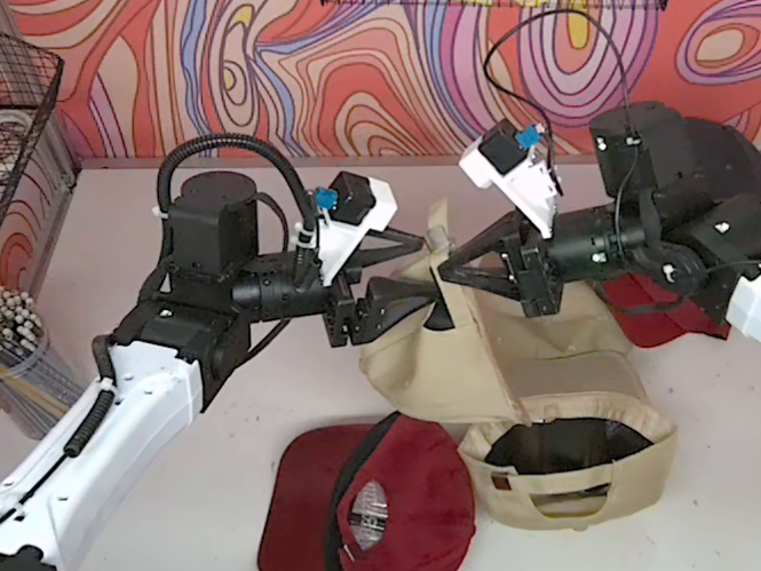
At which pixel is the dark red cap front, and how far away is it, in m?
(380, 515), 0.890 m
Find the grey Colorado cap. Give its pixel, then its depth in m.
(689, 159), 0.607 m
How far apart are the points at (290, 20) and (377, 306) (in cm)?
56.0
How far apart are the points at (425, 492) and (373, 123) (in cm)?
56.2
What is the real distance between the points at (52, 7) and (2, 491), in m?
0.78
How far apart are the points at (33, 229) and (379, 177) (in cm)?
74.1
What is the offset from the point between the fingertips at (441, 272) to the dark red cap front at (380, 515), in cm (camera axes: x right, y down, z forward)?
-6.2, 26.4, 17.1
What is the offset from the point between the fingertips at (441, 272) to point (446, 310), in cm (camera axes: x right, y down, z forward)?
0.5, 3.3, 0.7
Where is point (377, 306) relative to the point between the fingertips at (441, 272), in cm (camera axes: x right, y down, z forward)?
-5.2, 2.5, -4.5
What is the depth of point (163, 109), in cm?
120.0
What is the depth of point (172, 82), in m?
1.16
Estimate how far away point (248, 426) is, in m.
0.97
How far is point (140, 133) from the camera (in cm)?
123.2
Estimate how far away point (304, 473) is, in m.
0.91
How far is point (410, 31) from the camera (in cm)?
110.9
